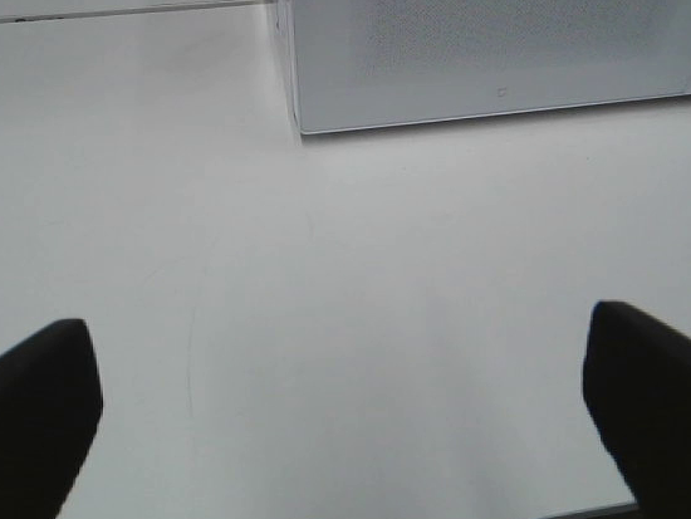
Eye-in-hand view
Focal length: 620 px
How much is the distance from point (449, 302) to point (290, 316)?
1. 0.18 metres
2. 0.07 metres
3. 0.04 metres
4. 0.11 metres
4.
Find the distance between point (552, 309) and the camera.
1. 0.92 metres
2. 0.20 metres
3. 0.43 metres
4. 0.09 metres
3.
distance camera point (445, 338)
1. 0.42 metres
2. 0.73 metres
1.
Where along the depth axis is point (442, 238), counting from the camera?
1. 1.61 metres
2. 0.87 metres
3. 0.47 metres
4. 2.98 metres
3.
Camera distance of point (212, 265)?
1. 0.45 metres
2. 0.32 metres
1.
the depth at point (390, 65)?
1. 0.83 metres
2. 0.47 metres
2.
